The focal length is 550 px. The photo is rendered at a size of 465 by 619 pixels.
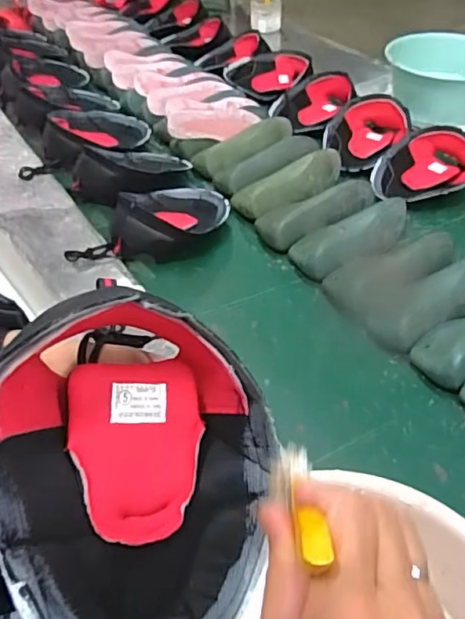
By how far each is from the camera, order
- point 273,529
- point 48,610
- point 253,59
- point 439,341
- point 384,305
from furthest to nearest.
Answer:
point 253,59
point 384,305
point 439,341
point 48,610
point 273,529

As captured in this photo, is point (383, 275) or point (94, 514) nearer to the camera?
point (94, 514)

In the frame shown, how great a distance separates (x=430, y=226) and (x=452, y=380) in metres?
0.424

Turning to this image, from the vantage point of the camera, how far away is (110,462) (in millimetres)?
337

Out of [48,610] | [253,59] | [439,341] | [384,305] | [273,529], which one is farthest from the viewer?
[253,59]

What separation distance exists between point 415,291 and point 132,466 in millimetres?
615

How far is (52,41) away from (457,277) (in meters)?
1.548

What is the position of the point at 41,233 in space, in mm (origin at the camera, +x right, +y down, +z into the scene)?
(-334, -129, 1025)

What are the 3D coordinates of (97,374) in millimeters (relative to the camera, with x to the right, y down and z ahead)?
(-81, 42, 346)

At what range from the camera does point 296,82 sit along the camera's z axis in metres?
1.479

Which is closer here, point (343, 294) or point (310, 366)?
point (310, 366)

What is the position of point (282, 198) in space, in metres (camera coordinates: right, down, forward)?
(0.100, -0.201, 1.027)

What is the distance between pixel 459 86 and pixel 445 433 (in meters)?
0.925

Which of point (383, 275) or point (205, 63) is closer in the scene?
point (383, 275)

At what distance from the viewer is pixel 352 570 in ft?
0.624

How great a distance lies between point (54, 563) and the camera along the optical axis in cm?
29.7

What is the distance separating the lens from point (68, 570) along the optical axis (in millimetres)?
304

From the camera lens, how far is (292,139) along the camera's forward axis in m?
1.144

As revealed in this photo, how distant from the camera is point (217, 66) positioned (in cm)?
162.0

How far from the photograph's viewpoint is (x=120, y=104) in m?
1.435

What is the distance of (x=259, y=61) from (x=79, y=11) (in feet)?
2.460

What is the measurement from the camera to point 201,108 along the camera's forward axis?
1.271 meters

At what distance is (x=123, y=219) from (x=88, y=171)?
19.5 cm
